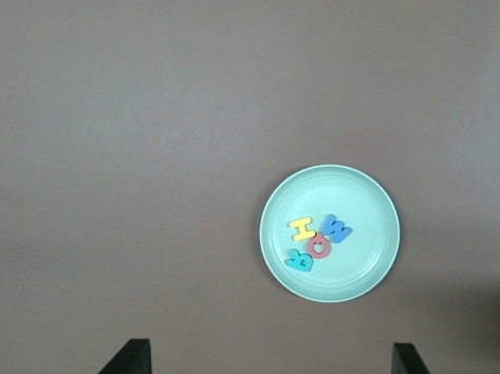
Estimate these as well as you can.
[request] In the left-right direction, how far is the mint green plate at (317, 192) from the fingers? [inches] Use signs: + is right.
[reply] 1.5
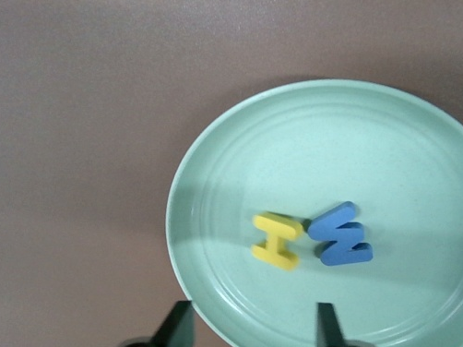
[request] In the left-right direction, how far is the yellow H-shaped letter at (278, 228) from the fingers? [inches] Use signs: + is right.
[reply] 0.5
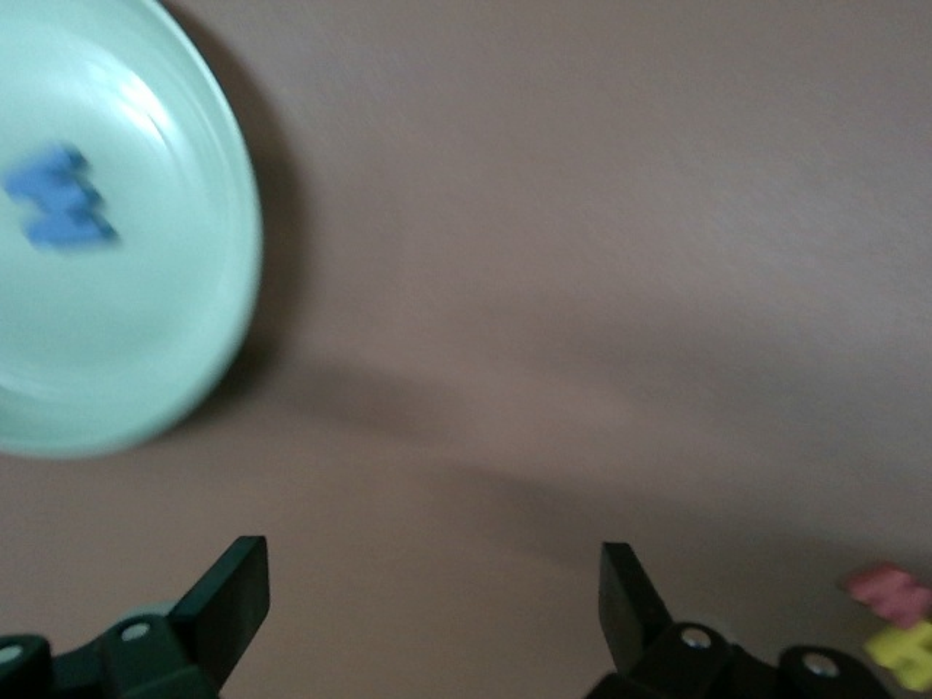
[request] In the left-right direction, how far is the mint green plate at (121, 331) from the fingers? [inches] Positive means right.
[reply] -5.6
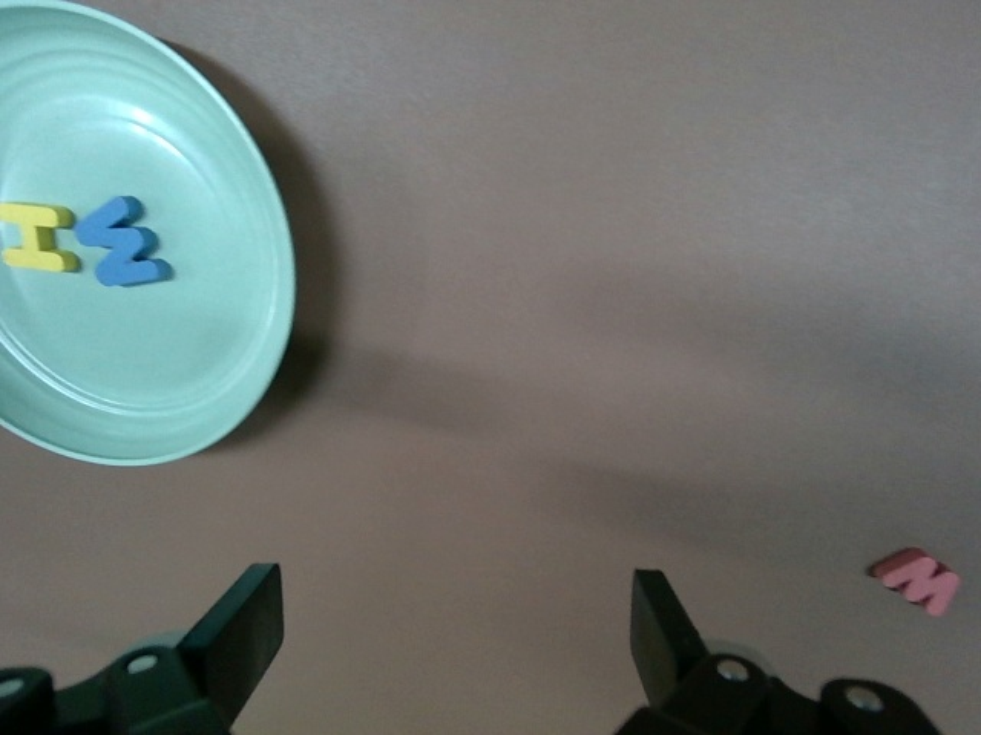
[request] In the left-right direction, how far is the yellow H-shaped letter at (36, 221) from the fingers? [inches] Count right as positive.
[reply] -8.0
